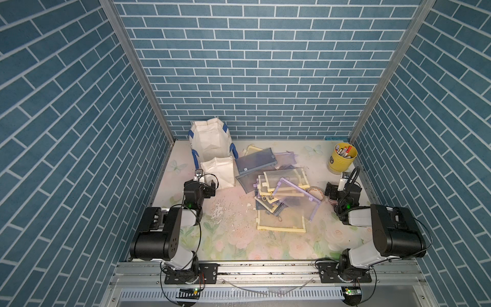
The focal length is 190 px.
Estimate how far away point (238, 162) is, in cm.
111.5
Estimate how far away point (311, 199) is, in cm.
92.1
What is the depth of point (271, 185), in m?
0.943
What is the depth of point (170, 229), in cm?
46.8
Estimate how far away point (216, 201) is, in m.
0.955
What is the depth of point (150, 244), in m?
0.445
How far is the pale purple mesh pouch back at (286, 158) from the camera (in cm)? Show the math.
True size ~ 13.2 cm
Edges: (275, 159), (297, 157)
Size in pixels = sqrt((297 - 275)**2 + (159 - 157)**2) = 22 px
Depth = focal length * true size / size in pixels = 190 * 13.2 / 22 = 114.0 cm
